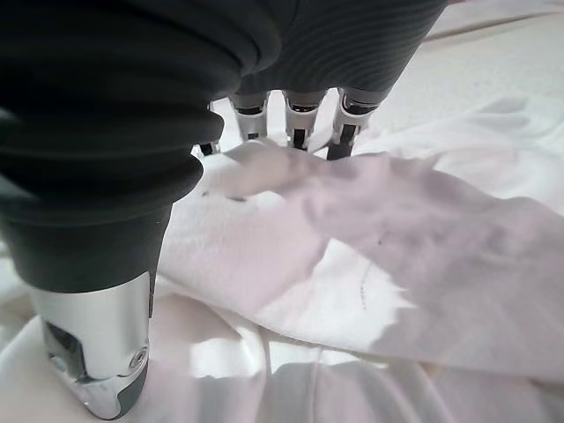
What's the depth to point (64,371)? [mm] 81 mm.
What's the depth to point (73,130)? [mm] 47 mm.
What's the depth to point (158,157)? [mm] 60 mm.
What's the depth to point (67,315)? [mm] 69 mm.
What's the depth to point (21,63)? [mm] 41 mm.
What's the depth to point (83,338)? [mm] 75 mm.
